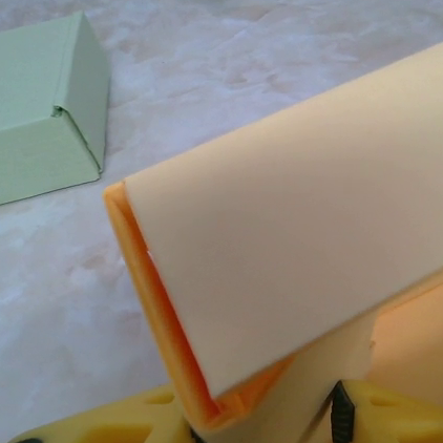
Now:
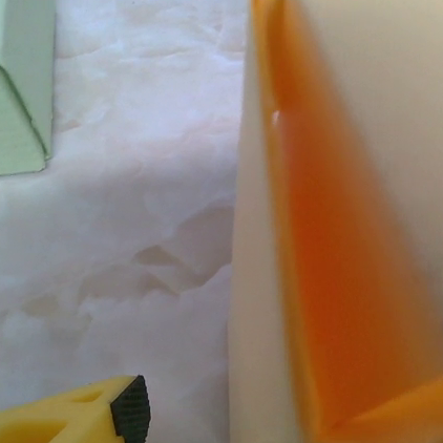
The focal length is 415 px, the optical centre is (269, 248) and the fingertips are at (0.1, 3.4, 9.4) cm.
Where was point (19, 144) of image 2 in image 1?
[80, 162]
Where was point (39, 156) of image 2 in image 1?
[94, 170]
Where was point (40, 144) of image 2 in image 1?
[94, 161]
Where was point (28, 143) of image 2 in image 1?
[86, 160]
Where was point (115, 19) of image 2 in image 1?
[150, 75]
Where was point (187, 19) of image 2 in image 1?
[200, 66]
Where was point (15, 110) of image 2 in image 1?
[76, 139]
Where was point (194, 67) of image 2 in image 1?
[204, 99]
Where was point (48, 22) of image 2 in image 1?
[105, 86]
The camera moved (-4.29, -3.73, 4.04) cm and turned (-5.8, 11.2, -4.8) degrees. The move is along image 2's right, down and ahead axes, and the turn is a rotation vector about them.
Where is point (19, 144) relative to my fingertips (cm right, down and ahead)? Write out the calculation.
Same point in image 1: (80, 162)
Lens distortion: small
With the camera's turn undone = (80, 162) rotated by (5.8, -11.2, 4.8) degrees = (-26, 82)
Shift in y = 82 - 144 = -62 px
Pixels from centre = 82 - 248 = -166 px
Depth = (focal length * move down - pixels from centre * move ahead) / shift = (415 * (-3.73) - (-166) * 4.04) / (-62) = (-1547.95 - (-670.64)) / (-62) = -877.31 / (-62) = 14.2 cm
Right of the camera ≈ -8.7 cm
Down from the camera ≈ -3.6 cm
From the fingertips = (right, down, depth) - fingertips = (-8.7, -3.6, 14.2) - (0.1, 3.4, 9.4) = (-8.8, -7.0, 4.8) cm
Is that point where the fingertips would close? no
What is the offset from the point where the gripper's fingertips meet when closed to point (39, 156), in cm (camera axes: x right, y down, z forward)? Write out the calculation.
Same point in image 1: (94, 170)
Lens distortion: small
With the camera's turn undone = (94, 170) rotated by (5.8, -11.2, 4.8) degrees = (-8, 94)
Shift in y = 94 - 156 = -62 px
Pixels from centre = 94 - 248 = -154 px
Depth = (focal length * move down - pixels from centre * move ahead) / shift = (415 * (-3.73) - (-154) * 4.04) / (-62) = (-1547.95 - (-622.16)) / (-62) = -925.79 / (-62) = 14.9 cm
Right of the camera = (x - centre x) * depth / focal length = (39 - 269) * 14.9 / 415 = -8.3 cm
Down from the camera = (y - centre y) * depth / focal length = (156 - 248) * 14.9 / 415 = -3.3 cm
From the fingertips = (right, down, depth) - fingertips = (-8.3, -3.3, 14.9) - (0.1, 3.4, 9.4) = (-8.4, -6.7, 5.5) cm
Is that point where the fingertips would close? no
